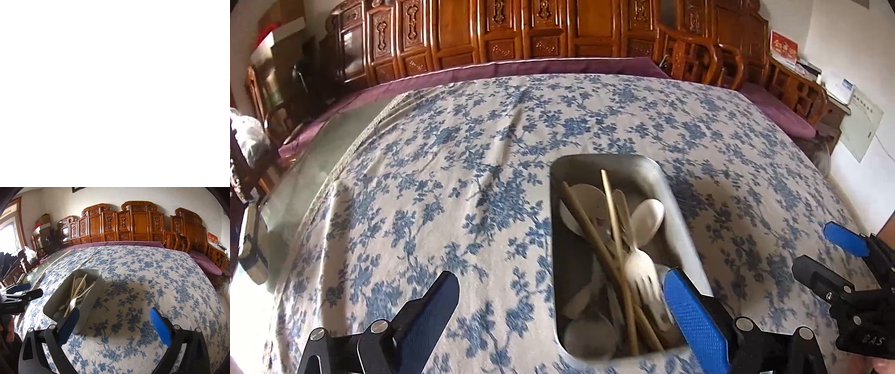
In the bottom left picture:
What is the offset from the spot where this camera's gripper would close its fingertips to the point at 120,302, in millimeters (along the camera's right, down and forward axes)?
(16, 16, 119)

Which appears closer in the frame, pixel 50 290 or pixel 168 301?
pixel 168 301

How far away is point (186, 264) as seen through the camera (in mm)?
372

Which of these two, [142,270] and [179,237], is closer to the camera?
[142,270]

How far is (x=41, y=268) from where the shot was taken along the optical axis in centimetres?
58.2

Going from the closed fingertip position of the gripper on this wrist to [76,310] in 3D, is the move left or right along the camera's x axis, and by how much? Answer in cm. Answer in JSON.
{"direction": "left", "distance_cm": 4.8}

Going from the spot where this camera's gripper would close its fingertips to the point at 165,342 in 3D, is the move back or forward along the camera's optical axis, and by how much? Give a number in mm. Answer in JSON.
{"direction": "back", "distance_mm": 68}

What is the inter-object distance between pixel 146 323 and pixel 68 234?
1.877m

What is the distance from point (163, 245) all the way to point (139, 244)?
0.322m

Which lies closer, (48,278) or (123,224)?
(48,278)

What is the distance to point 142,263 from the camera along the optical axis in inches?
15.74

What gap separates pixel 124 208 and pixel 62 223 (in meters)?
1.260

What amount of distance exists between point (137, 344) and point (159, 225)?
1.338 meters

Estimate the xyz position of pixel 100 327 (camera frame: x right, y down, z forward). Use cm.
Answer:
(-3.3, 10.5, 19.6)

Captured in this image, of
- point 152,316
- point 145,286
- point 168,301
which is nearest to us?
point 152,316

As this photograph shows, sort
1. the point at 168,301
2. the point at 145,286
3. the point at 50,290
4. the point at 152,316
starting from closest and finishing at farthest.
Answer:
the point at 152,316, the point at 168,301, the point at 145,286, the point at 50,290

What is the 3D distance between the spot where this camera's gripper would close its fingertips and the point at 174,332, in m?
0.090

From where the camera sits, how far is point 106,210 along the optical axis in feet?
3.299

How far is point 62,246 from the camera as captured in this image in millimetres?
1525

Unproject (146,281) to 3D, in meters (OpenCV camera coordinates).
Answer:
(0.113, -0.009, 0.302)

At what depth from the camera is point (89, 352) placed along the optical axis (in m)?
0.147

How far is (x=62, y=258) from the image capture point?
629 mm

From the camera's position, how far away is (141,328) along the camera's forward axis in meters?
0.182

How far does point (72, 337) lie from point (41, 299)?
0.820ft

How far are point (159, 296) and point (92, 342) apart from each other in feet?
0.739

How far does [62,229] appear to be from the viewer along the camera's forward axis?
1.347m

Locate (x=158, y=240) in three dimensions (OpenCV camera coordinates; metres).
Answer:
(0.610, -0.613, 1.025)
